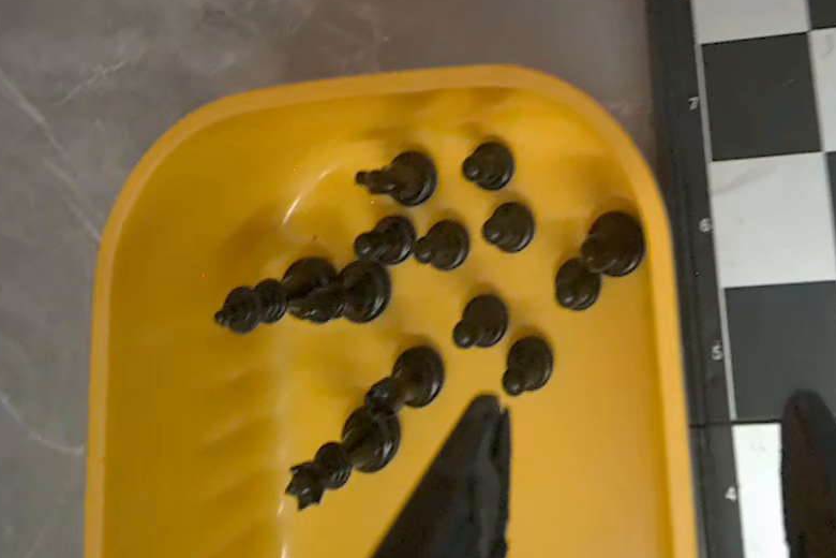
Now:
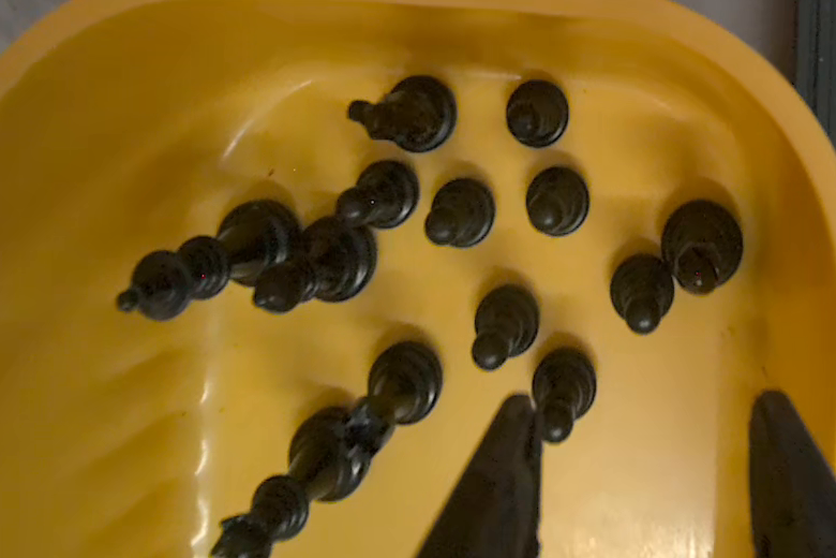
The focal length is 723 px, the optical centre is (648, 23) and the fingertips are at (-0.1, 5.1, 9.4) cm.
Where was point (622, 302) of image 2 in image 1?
[561, 295]
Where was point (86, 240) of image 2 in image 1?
[197, 302]
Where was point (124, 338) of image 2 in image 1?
[224, 363]
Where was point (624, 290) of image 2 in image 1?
[561, 287]
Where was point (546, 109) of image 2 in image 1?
[492, 161]
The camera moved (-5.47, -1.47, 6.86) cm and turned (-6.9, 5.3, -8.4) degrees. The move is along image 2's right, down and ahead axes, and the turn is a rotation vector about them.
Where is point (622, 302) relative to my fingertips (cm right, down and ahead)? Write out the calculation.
Same point in image 1: (561, 295)
Lens distortion: small
Without the rotation = (561, 295) rotated by (6.9, -5.3, 8.4) degrees = (465, 184)
Shift in x = 465 - 622 = -157 px
Pixels from centre = 465 - 648 = -183 px
Depth = (focal length * move right - pixels from centre * move ahead) / shift = (723 * (-5.47) - (-183) * 6.86) / (-157) = (-3954.81 - (-1255.38)) / (-157) = -2699.43 / (-157) = 17.2 cm
Right of the camera: about -0.6 cm
Down from the camera: about 6.2 cm
From the fingertips = (right, down, depth) - fingertips = (-0.6, 6.2, 17.2) - (-0.1, 5.1, 9.4) = (-0.5, 1.1, 7.8) cm
Would the fingertips close on that exact spot? no
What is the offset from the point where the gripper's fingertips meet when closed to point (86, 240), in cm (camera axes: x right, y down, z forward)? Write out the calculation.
Same point in image 1: (197, 302)
Lens distortion: small, but non-square pixels can throw off triangulation
Depth: about 15.3 cm
Right of the camera: about -11.9 cm
Down from the camera: about 4.3 cm
From the fingertips = (right, down, depth) - fingertips = (-11.9, 4.3, 15.3) - (-0.1, 5.1, 9.4) = (-11.8, -0.8, 5.9) cm
Would the fingertips close on that exact spot? no
